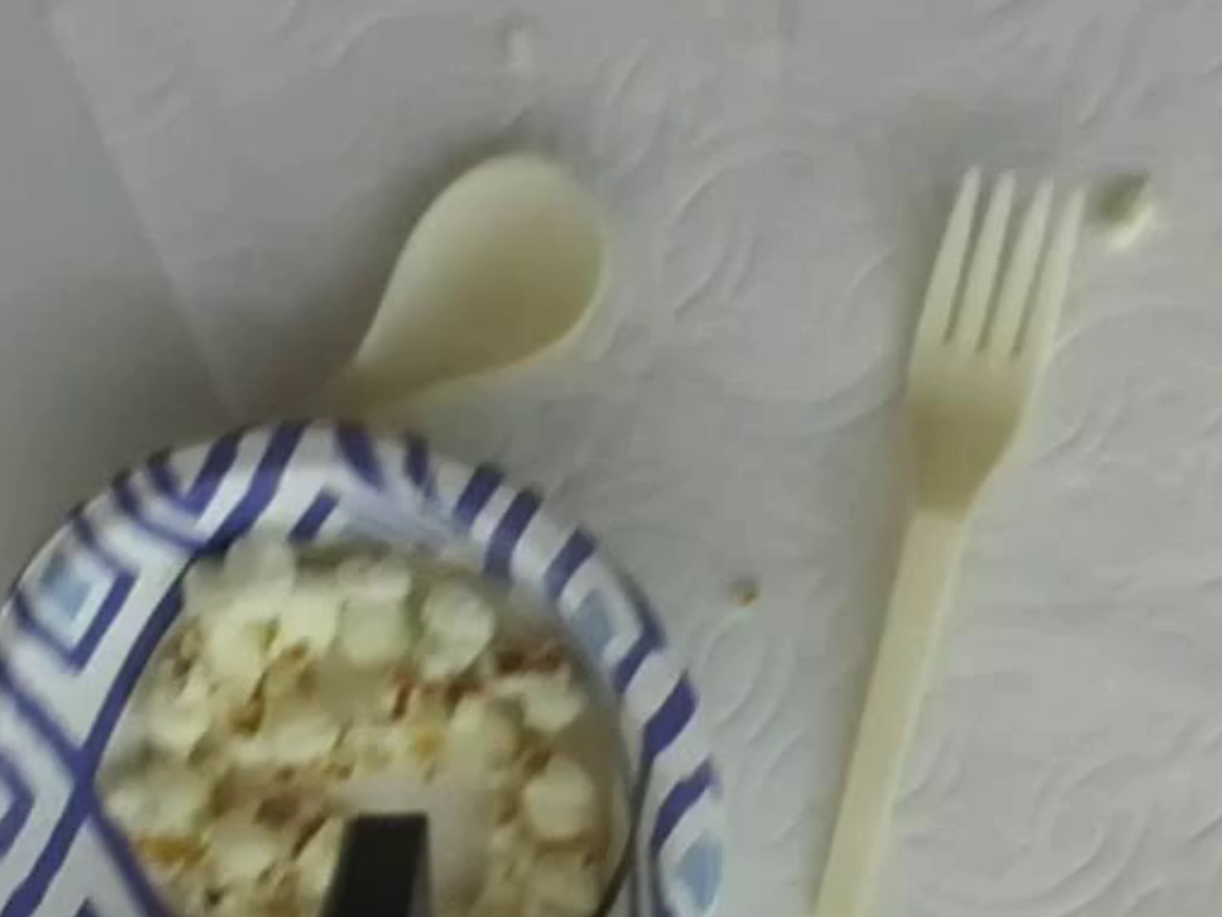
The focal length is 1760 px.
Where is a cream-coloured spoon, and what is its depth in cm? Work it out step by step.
Position in the image: (489, 297)
Endpoints: (397, 263), (562, 347)
Span in pixels = sqrt((562 - 397)^2 + (347 - 263)^2) = 185 px
True span ≈ 3.5 cm
Depth = focal length * true span / span in pixels = 1760 * 3.5 / 185 = 33.3 cm
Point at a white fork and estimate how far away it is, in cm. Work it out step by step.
Position in the image: (1004, 265)
Endpoints: (818, 889), (1027, 198)
Span in pixels = sqrt((1027 - 818)^2 + (889 - 198)^2) = 722 px
True span ≈ 13.8 cm
Depth = focal length * true span / span in pixels = 1760 * 13.8 / 722 = 33.6 cm
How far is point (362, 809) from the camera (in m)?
0.36
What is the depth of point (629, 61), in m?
0.33
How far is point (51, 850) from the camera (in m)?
0.35
